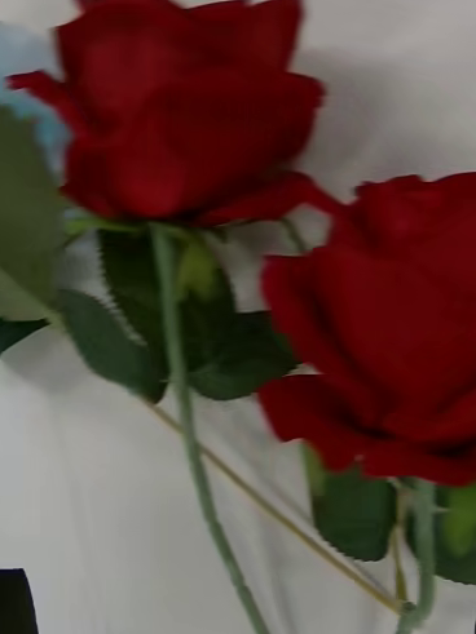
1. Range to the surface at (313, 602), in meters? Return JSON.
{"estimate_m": 0.211}
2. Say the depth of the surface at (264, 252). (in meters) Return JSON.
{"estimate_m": 0.188}
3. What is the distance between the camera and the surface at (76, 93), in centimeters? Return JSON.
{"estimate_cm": 13.3}
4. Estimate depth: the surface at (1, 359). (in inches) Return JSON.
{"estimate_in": 11.5}
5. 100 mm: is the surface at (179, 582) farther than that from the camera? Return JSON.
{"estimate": true}
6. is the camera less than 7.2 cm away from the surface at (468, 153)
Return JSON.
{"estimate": false}
